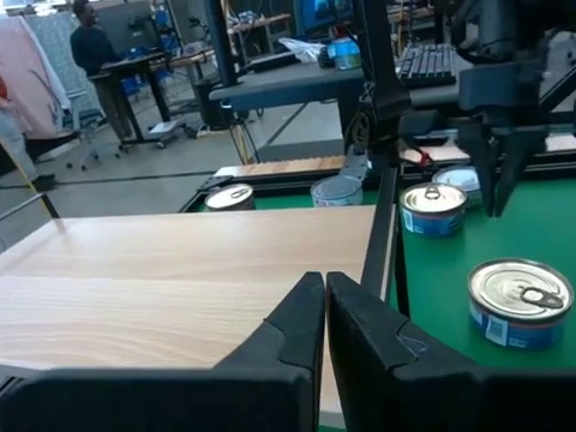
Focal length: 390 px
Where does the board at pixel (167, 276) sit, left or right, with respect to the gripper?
left
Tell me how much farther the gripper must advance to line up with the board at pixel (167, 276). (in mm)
169 mm
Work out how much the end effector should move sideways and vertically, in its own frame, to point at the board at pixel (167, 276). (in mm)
left 104 mm and down 88 mm
